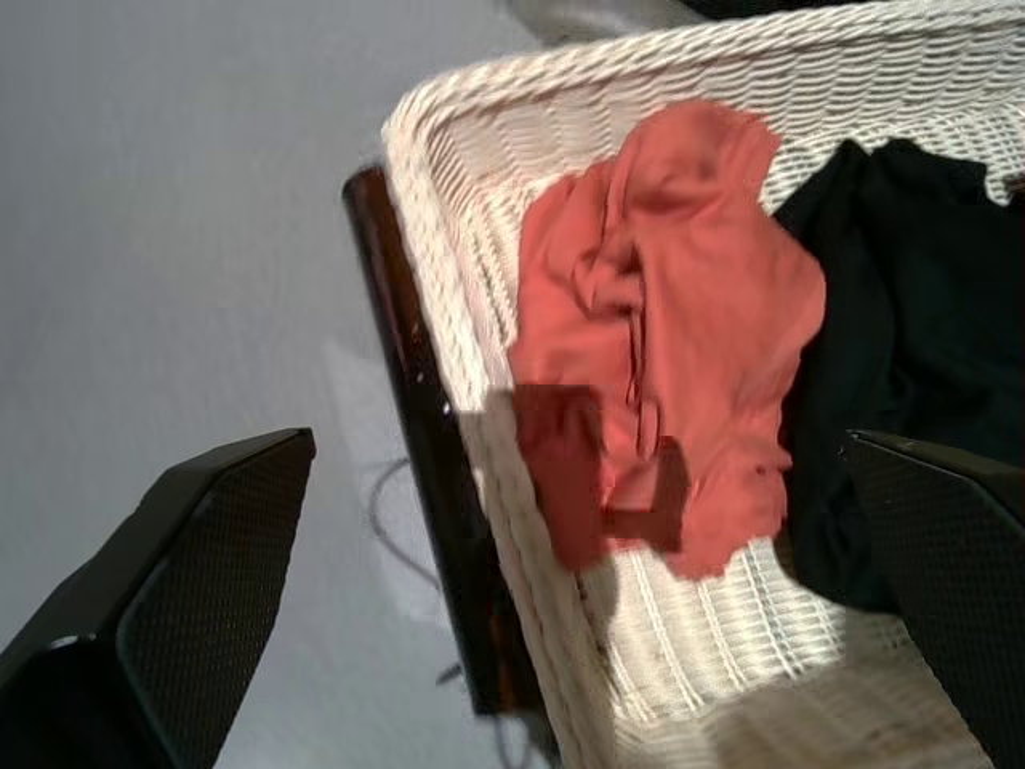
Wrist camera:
The coral-red garment at (665, 319) measures 12 cm across.
At full length, the coral-red garment at (665, 319) measures close to 21 cm.
